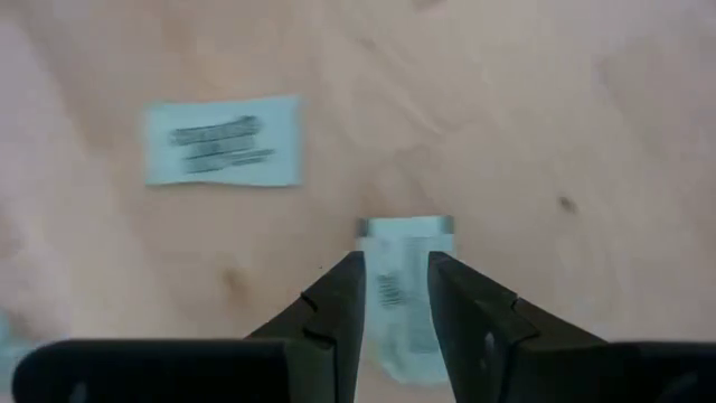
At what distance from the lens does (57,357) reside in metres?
0.04

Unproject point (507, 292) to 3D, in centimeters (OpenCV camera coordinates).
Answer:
(3.1, 1.9, 7.7)

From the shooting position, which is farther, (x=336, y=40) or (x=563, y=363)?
(x=336, y=40)

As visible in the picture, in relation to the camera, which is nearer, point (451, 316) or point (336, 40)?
point (451, 316)

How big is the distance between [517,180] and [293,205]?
0.283ft

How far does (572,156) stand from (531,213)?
0.03 meters

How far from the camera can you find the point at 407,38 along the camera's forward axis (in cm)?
14.2

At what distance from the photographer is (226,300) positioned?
0.14 metres

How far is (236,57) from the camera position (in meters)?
0.15

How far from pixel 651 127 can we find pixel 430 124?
0.08 meters

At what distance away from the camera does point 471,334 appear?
74mm

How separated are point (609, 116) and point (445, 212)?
2.77 inches

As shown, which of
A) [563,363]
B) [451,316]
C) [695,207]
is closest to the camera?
[563,363]

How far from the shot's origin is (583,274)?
0.13 m

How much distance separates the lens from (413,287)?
0.14 m

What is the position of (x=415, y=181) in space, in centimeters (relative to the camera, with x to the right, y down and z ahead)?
(2.1, -0.8, 13.9)

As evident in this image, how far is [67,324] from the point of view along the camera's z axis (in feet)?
0.49

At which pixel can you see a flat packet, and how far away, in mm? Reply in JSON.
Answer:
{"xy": [405, 242], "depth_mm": 137}
